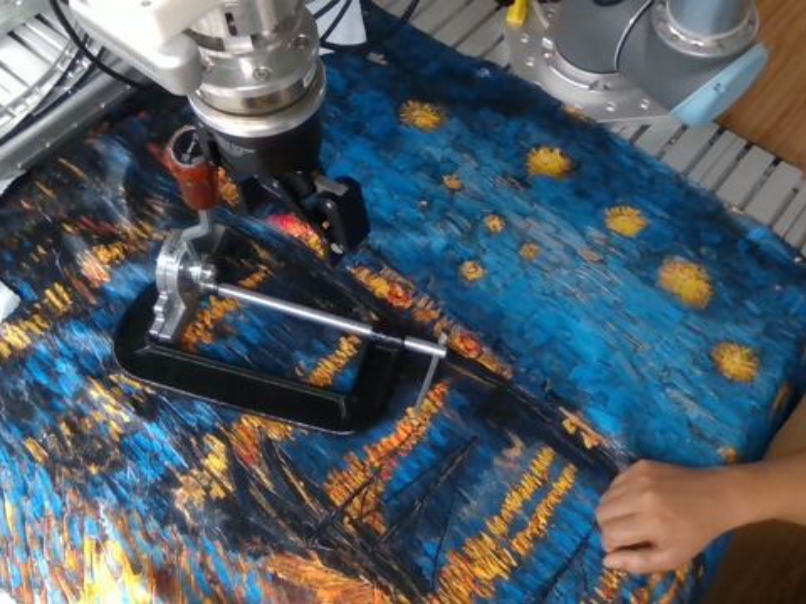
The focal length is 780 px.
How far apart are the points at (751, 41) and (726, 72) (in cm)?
4.0
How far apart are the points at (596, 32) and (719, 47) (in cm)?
16.0
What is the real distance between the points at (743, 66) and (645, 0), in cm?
13.8
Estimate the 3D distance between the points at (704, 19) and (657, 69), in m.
0.09
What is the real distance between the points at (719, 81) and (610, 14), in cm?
15.5
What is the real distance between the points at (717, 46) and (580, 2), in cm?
18.1
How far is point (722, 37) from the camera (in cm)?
81.2
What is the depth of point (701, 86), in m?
0.86
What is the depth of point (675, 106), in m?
0.89
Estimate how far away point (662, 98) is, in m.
0.90
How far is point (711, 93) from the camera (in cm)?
85.1
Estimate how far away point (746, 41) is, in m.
0.82
